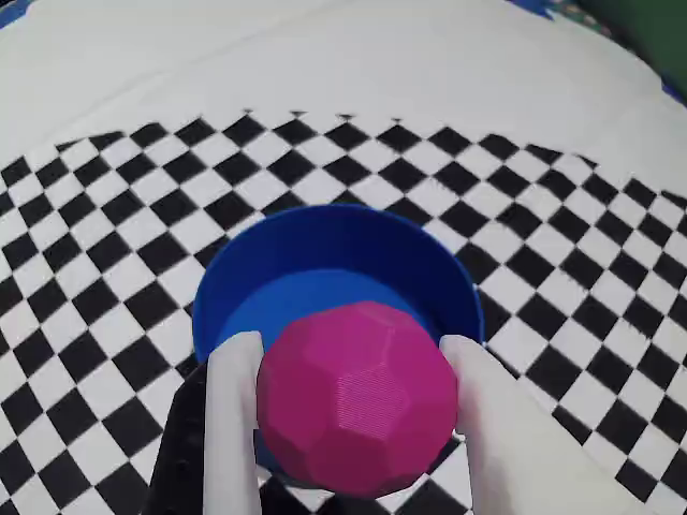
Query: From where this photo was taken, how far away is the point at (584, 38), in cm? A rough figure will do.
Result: 43 cm.
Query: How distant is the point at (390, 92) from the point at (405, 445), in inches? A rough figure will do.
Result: 11 in.
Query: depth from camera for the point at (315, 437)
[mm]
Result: 89 mm.
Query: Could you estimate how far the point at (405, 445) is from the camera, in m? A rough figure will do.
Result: 0.09 m.
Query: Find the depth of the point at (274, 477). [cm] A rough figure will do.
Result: 20 cm.
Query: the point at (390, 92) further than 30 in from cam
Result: Nope.
